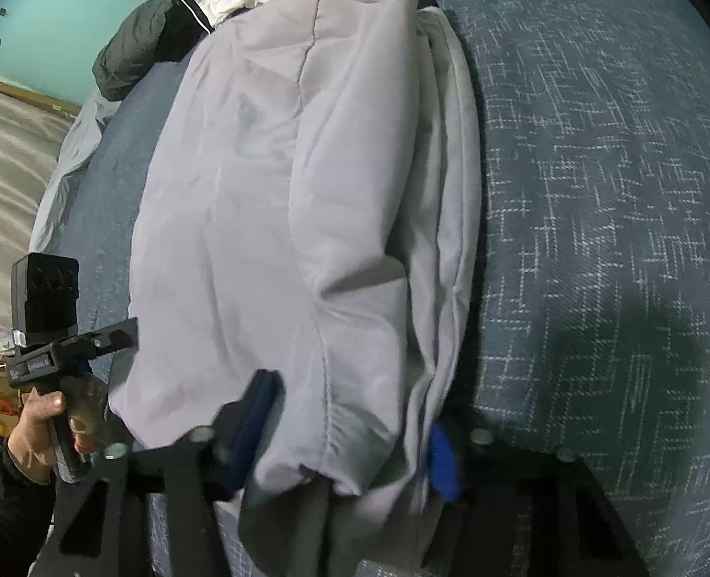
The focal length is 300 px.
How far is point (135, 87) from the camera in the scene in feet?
2.293

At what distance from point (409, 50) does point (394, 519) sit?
0.180 metres

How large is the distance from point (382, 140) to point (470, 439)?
10.1 centimetres

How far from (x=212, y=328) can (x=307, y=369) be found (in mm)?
62

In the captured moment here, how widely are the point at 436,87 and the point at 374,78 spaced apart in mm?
32

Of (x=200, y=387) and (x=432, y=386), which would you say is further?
(x=200, y=387)

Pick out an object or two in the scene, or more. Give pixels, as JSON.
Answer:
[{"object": "light grey garment", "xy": [293, 208]}, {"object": "dark jacket", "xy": [145, 47]}]

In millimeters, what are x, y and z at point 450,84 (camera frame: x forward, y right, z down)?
(113, 46, -96)

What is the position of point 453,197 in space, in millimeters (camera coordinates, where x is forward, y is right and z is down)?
(105, 37, -34)

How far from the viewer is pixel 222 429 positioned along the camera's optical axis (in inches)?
3.08

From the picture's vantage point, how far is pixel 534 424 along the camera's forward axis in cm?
8.4

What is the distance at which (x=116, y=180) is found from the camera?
1.337ft

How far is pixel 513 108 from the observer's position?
0.110m

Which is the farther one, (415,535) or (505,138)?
(505,138)

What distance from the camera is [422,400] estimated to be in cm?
9.1

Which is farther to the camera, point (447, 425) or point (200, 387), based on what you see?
point (200, 387)

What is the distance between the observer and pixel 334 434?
78 millimetres

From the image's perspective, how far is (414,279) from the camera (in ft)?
0.327
